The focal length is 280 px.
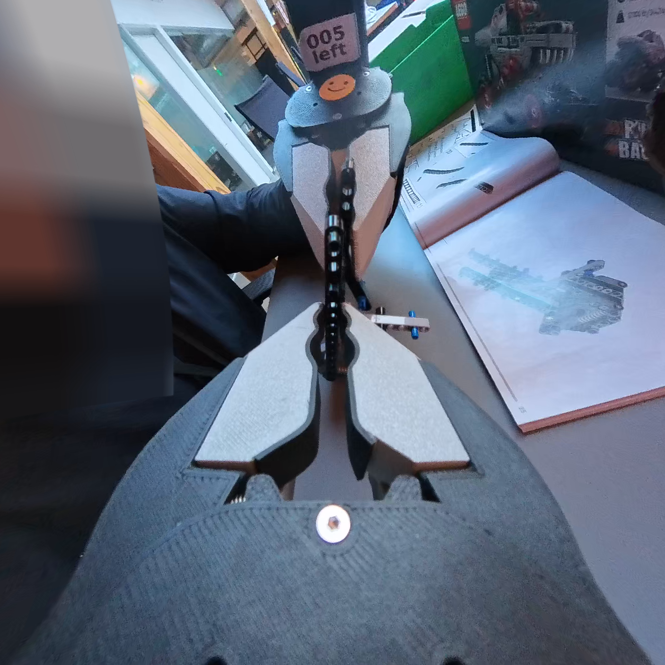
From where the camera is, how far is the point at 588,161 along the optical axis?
22.5 cm

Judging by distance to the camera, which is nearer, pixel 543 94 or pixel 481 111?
pixel 543 94

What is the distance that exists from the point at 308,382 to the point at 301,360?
0.011m

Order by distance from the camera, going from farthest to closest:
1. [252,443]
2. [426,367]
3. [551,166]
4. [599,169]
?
[551,166]
[599,169]
[426,367]
[252,443]

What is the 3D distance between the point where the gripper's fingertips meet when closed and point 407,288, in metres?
0.146

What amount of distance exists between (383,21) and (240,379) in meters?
3.432

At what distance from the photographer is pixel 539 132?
260 millimetres

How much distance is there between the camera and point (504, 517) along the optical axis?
5.4 centimetres

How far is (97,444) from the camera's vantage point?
26.1cm

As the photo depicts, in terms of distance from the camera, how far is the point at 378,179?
6.44 inches

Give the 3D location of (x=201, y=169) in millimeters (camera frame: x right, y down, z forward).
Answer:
(-503, -624, 1071)

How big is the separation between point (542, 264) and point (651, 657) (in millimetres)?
200

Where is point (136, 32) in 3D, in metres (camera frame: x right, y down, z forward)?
(-2.432, -3.724, 3.458)

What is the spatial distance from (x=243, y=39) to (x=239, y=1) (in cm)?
51.3

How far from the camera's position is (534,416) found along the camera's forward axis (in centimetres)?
15.4

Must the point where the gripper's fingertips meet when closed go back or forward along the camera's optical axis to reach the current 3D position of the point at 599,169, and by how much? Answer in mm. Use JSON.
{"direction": "forward", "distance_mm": 67}

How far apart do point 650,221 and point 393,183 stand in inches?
6.64

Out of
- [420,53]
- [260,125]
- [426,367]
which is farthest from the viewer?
[260,125]

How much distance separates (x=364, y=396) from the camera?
0.082m

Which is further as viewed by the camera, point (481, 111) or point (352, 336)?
point (481, 111)

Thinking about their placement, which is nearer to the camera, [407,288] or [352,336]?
[352,336]

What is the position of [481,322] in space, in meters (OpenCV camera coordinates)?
(0.111, -0.007, 0.207)

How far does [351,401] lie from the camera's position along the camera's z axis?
0.262 feet

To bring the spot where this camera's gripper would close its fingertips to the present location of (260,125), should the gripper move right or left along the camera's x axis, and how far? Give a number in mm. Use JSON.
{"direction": "left", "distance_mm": 326}

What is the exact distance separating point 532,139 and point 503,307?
0.576ft

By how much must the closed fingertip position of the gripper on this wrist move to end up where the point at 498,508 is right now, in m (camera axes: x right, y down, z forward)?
(0.034, 0.049, -0.097)

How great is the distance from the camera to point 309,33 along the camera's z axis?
175mm
